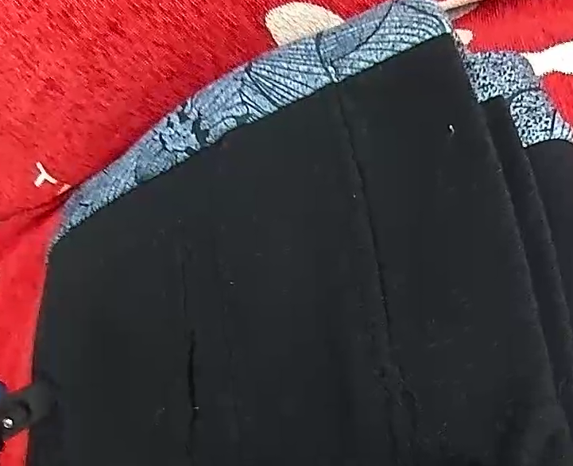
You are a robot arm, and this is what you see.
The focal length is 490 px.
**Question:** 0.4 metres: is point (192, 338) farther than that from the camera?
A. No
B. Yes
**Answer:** A

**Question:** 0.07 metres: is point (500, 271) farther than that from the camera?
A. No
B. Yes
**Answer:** B

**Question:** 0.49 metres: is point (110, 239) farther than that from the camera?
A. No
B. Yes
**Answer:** A

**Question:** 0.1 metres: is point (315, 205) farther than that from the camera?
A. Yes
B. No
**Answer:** A

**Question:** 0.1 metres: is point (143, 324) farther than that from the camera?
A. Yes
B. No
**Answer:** A

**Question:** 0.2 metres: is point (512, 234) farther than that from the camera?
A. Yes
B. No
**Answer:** B

